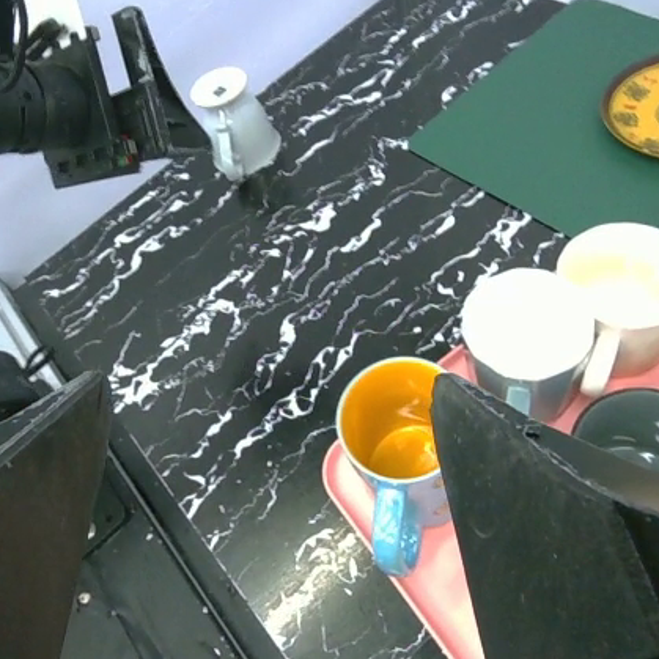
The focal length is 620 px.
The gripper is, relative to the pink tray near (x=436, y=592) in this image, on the left.
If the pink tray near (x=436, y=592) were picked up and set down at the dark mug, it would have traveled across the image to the right.
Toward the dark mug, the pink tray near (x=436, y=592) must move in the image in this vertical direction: up.
